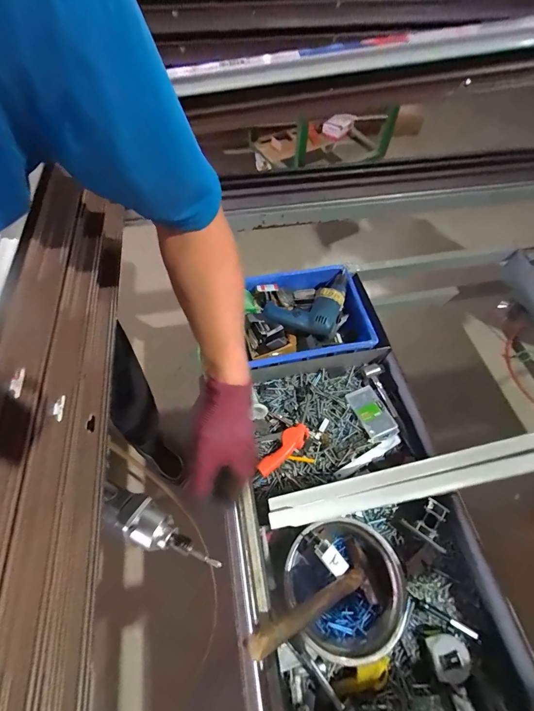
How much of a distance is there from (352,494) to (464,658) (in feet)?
1.02

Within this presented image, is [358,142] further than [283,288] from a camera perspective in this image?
Yes

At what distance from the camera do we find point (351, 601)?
57.8 cm

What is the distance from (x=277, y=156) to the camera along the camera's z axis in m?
1.92

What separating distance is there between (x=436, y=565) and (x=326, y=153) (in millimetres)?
2561

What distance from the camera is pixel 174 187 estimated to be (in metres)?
0.30

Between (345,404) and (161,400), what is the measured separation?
899mm

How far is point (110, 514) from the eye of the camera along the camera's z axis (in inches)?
14.85

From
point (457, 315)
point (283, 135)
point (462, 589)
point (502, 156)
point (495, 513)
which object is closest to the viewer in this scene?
point (462, 589)

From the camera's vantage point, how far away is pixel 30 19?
0.525 feet

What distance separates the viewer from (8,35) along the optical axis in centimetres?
16.1

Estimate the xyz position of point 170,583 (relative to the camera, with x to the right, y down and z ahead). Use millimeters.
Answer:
(-282, 666, 930)

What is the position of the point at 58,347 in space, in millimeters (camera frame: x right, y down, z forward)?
(-238, -10, 362)

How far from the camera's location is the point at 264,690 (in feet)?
1.26

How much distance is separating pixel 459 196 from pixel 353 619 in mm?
961

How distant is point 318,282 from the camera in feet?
3.03

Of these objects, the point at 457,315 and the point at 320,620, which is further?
the point at 457,315

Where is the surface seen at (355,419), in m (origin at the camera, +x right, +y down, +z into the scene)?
(0.213, 0.154, 0.763)

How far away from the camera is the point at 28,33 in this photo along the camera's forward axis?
164 millimetres

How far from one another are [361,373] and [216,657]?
3.188ft

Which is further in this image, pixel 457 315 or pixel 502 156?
pixel 457 315

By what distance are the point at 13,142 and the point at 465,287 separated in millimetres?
1339

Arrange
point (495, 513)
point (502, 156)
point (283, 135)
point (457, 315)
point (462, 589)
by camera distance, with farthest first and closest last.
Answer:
point (283, 135) → point (457, 315) → point (495, 513) → point (502, 156) → point (462, 589)
